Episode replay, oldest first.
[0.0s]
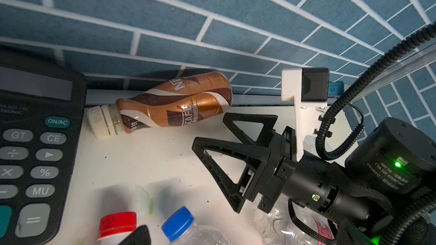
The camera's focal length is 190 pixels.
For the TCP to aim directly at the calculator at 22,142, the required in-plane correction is 18.7 cm left and 0.1 cm up.
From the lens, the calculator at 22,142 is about 16.3 cm away.
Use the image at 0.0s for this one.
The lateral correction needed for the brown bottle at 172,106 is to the left.
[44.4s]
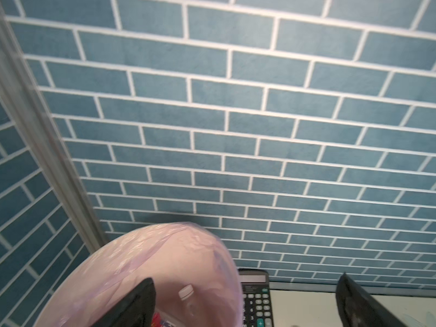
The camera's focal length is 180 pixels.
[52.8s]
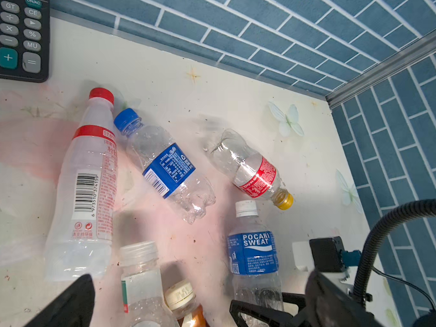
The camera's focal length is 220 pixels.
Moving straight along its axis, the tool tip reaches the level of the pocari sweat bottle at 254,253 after 13.1 cm.
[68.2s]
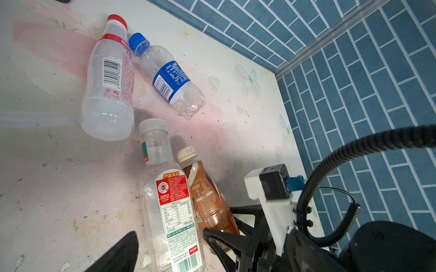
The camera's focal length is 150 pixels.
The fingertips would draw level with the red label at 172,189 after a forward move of 9.3 cm.
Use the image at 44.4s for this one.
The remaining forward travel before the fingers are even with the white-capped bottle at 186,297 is 22.1 cm.
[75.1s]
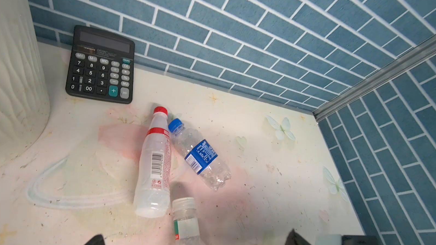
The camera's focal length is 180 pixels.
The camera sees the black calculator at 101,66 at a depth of 38.0 cm.
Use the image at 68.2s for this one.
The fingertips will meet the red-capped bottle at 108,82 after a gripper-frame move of 12.6 cm left, 7.2 cm up and 14.4 cm forward.
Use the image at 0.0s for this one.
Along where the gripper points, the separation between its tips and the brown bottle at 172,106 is 14.7 cm.
